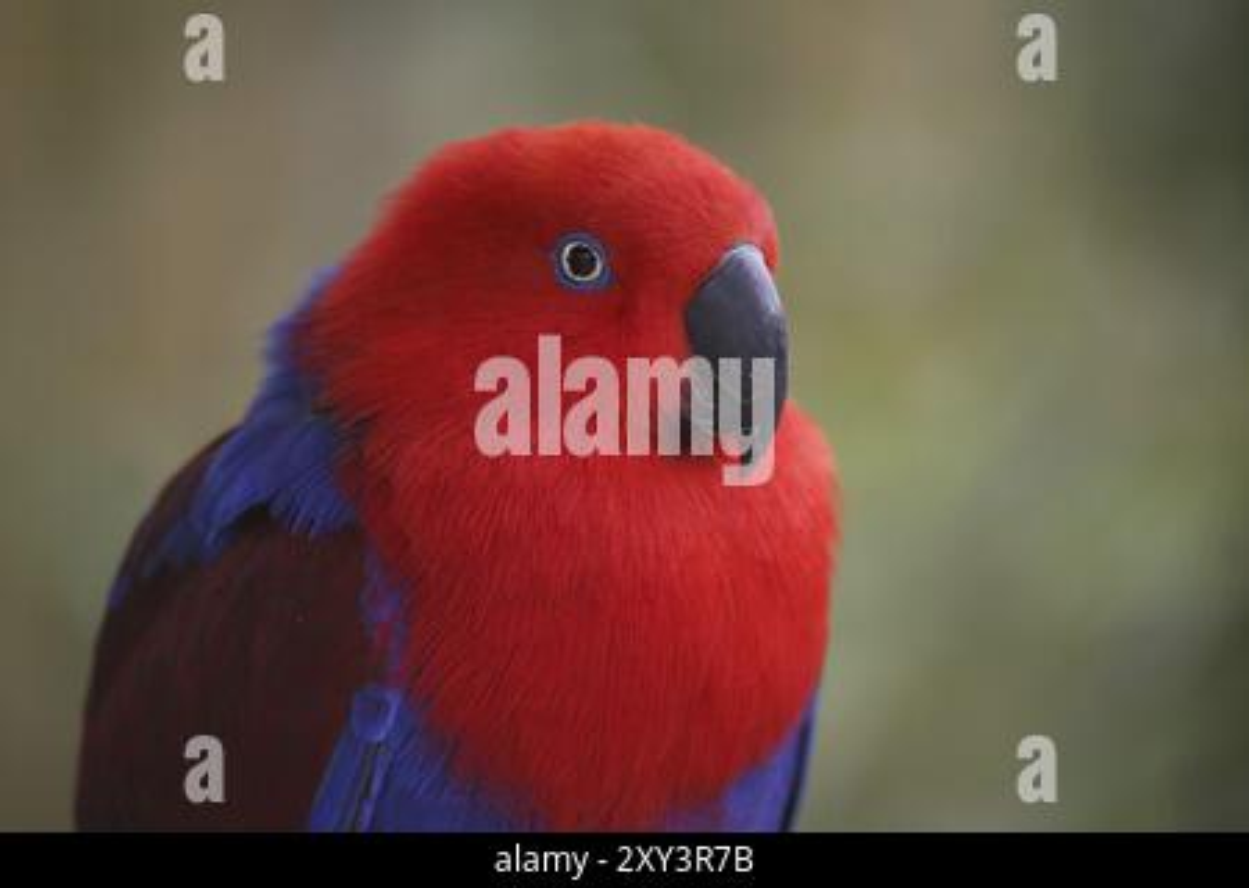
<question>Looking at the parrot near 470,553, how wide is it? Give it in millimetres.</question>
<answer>Roughly 126 mm.</answer>
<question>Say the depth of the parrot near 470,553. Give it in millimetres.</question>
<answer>Roughly 361 mm.</answer>
